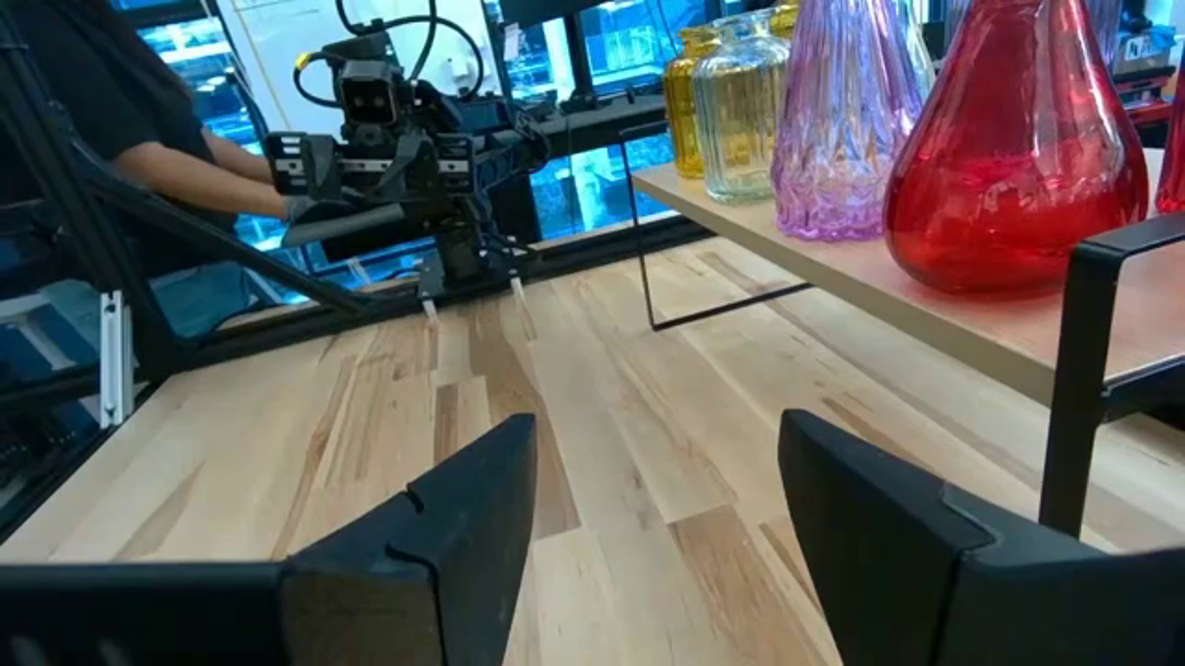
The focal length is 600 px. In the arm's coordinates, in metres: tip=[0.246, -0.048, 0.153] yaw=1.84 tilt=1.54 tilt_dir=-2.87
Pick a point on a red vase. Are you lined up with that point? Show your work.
Red vase: pixel (1010, 156)
Going straight down, the gripper lands: below the image
Gap right in the image: about 0.109 m
Gap up in the image: about 0.080 m
Image right, in the arm's axes = (cos(yaw), sin(yaw)) = (cos(1.84), sin(1.84)) = (-0.266, 0.964)
Image up, in the arm's axes = (-sin(yaw), cos(yaw)) = (-0.964, -0.266)
Move = gap right * image right + gap up * image up = 0.109 * (-0.266, 0.964) + 0.080 * (-0.964, -0.266) = (-0.106, 0.084) m
Goal = tip + move = (0.246, -0.048) + (-0.106, 0.084) = (0.140, 0.036) m
Distance to move = sqrt((-0.106)^2 + 0.084^2) = 0.135 m
Lined up (within 0.02 m)? 0.135 >= 0.02, so no
